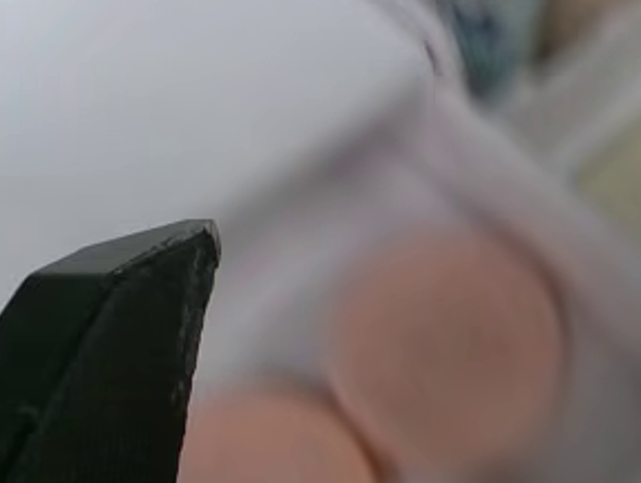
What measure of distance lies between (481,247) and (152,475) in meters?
0.136

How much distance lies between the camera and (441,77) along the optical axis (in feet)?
0.709

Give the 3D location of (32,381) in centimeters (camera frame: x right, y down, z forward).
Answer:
(-2.0, 1.0, 6.6)

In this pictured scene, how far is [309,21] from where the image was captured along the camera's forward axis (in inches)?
7.99

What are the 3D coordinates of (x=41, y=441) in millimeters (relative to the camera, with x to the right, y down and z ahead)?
(-19, 13, 64)

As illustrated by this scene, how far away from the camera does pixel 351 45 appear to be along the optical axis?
197 millimetres

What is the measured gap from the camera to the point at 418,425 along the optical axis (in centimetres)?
19.1

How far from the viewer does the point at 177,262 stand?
0.091 meters

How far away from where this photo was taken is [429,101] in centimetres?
22.1

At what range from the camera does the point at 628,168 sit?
0.309 meters

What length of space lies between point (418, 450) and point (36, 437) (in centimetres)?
13.6

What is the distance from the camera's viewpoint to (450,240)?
0.209m

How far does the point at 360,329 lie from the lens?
8.00 inches

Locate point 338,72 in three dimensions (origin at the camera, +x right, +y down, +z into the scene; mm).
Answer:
(4, -37, 194)
